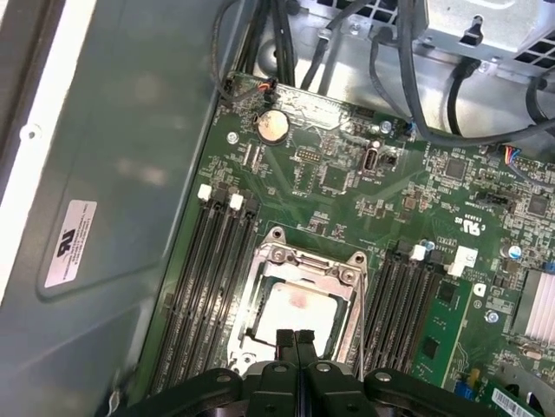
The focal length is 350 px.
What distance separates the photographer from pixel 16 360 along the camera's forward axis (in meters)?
0.107

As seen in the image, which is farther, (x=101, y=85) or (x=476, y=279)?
(x=476, y=279)

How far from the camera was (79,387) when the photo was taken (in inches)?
6.37

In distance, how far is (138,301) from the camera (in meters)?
0.202

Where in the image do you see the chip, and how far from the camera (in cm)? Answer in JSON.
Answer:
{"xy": [295, 307], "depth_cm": 21.6}

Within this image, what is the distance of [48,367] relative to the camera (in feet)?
0.420

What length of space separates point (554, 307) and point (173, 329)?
0.791 ft

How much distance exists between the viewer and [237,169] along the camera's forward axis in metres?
0.227

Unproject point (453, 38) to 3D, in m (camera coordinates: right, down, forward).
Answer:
(0.077, -0.075, 0.147)

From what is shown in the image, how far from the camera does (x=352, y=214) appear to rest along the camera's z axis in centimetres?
22.5

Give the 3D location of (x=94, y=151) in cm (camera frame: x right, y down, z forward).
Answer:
(-6.0, -2.0, 11.3)

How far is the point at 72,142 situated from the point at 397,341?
0.209m

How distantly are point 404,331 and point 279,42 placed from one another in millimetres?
210

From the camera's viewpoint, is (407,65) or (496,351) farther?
(496,351)

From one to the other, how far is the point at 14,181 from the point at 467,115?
25.7 centimetres

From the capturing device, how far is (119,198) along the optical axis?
0.141 m

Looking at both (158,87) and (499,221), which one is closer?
(158,87)

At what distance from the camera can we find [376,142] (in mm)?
214
